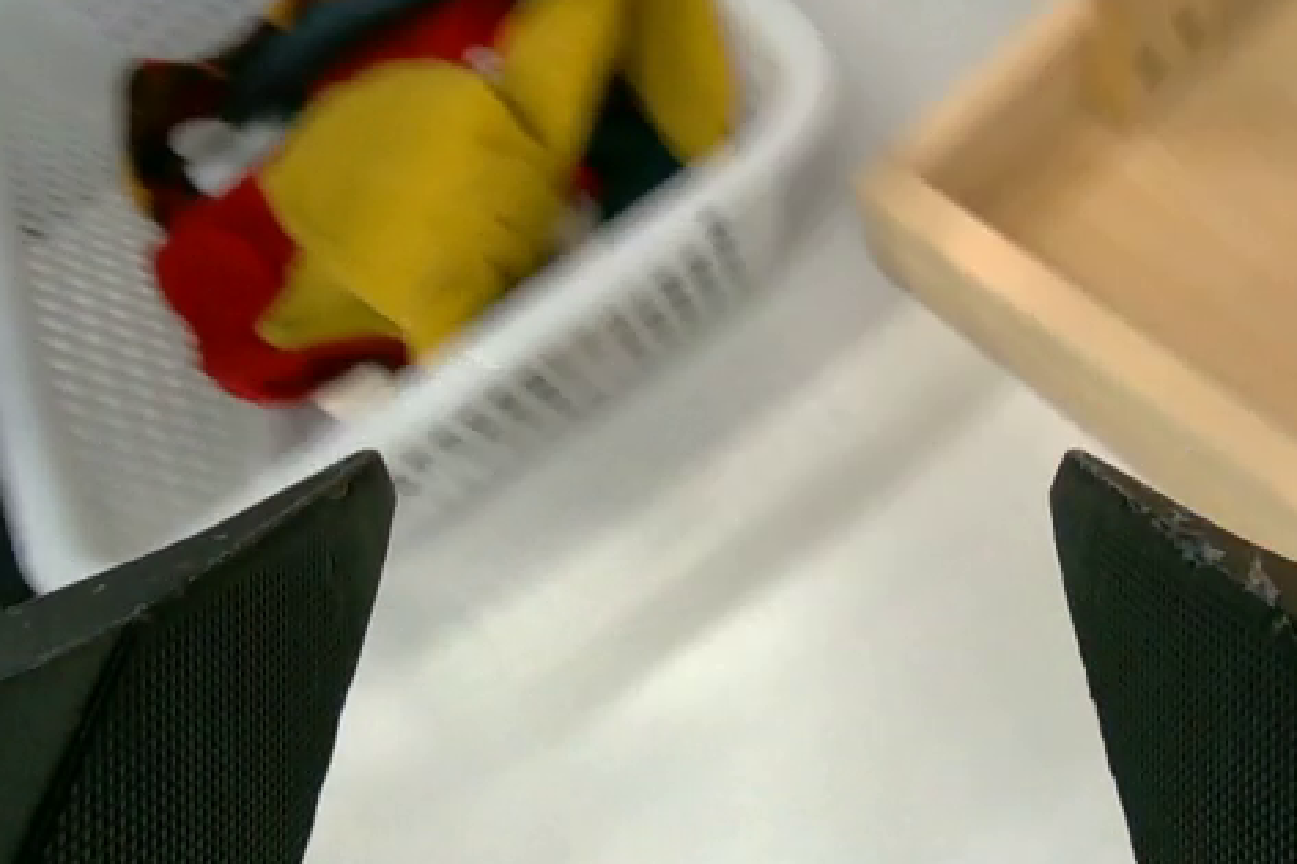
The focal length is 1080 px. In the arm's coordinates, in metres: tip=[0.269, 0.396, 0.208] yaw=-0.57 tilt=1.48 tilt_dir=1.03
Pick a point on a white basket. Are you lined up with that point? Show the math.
White basket: pixel (127, 451)
Where the gripper would land if lowered straight down: (905, 770)
Error right in the image ≈ -0.230 m
Error up in the image ≈ 0.092 m
Image right, in the arm's axes = (cos(yaw), sin(yaw)) = (cos(-0.57), sin(-0.57)) = (0.842, -0.540)
Image up, in the arm's axes = (-sin(yaw), cos(yaw)) = (0.540, 0.842)
Move = error right × image right + error up × image up = -0.230 × (0.842, -0.540) + 0.092 × (0.540, 0.842) = (-0.144, 0.202) m
New position = tip + move = (0.269, 0.396) + (-0.144, 0.202) = (0.125, 0.598) m
Distance to move = √((-0.144)² + 0.202²) = 0.248 m
Lined up (within 0.02 m)? 0.248 ≥ 0.02, so no
